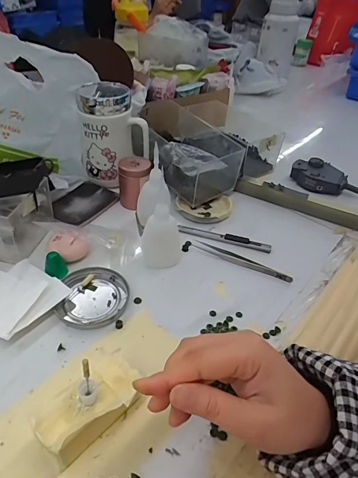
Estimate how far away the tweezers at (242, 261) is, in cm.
43.4
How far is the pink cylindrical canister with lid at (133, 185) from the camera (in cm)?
50.2
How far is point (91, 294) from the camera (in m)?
0.374
